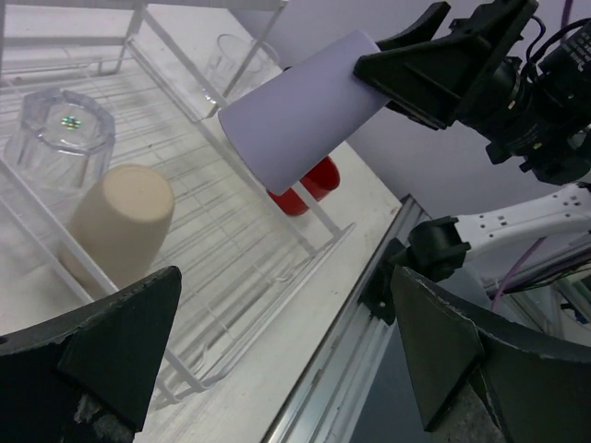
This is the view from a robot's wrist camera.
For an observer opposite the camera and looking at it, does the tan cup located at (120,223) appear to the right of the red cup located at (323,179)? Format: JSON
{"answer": "yes"}
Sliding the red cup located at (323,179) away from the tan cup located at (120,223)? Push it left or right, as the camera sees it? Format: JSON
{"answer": "right"}
